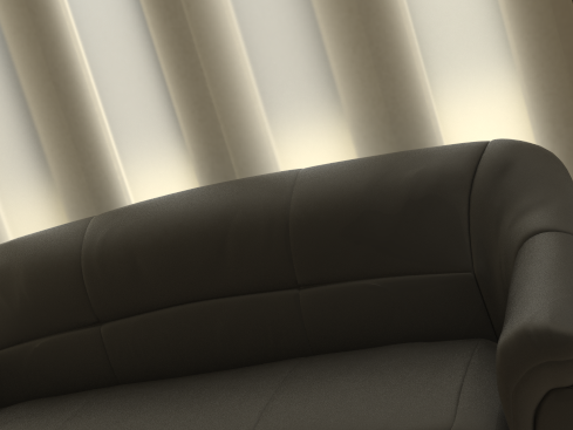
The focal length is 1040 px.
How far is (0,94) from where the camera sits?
3.58 m

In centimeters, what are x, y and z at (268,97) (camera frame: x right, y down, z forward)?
(-6, -37, 329)

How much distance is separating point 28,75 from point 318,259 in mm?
1285

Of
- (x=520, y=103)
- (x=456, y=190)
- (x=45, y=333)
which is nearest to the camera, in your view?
(x=456, y=190)

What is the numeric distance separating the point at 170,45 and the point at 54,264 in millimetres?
793

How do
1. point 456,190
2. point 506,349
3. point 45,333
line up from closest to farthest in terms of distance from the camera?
1. point 506,349
2. point 456,190
3. point 45,333

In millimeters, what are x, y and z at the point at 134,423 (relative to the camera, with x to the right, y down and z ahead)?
(-408, 556, 2804)

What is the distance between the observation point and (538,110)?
306 cm

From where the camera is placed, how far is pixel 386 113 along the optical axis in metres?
3.20

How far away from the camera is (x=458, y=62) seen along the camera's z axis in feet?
10.1

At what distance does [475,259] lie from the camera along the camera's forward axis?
281 cm

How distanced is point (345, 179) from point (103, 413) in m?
0.94

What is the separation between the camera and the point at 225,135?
3.38 m

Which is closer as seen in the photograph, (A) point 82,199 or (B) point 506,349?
(B) point 506,349

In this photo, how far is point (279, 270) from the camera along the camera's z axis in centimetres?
299

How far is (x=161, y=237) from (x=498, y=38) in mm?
1161

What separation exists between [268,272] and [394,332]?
15.5 inches

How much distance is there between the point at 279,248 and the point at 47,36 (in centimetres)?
115

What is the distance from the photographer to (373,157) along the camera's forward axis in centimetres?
302

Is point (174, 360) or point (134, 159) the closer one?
point (174, 360)

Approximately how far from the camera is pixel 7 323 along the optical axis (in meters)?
3.35

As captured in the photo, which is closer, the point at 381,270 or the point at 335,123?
the point at 381,270

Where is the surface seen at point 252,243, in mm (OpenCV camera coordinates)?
(-99, 80, 3011)
